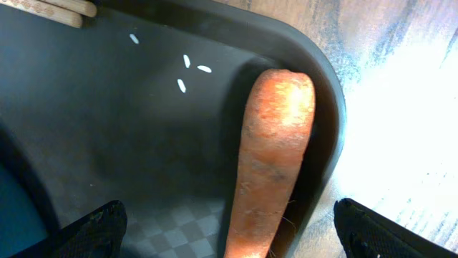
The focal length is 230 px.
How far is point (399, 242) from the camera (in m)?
0.061
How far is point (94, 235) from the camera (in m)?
0.074
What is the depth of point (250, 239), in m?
0.111
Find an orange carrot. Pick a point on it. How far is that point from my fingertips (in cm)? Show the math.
Where the fingertips would meet: pixel (228, 212), depth ≈ 9.5 cm
Orange carrot: pixel (280, 104), depth ≈ 8.9 cm
Forward = object depth − fingertip depth = 8.9 − 9.5 = -0.6 cm
Right of the fingertips ≈ 2.0 cm
Down from the fingertips ≈ -4.3 cm
Distance = √(forward² + right² + down²) = √((-0.6)² + 2.0² + (-4.3)²) = 4.8 cm
